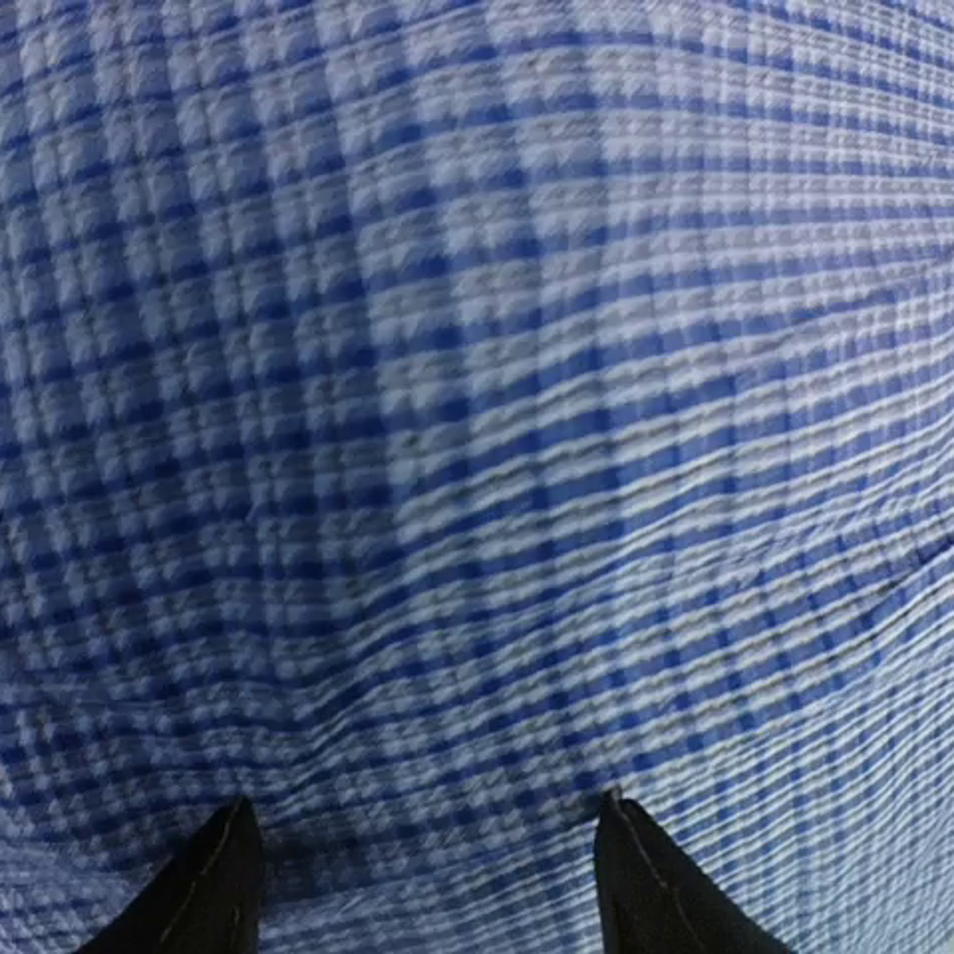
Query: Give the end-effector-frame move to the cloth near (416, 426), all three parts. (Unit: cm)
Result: 0.2 cm left, 6.0 cm up, 1.5 cm forward
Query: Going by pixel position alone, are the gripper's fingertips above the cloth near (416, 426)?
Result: no
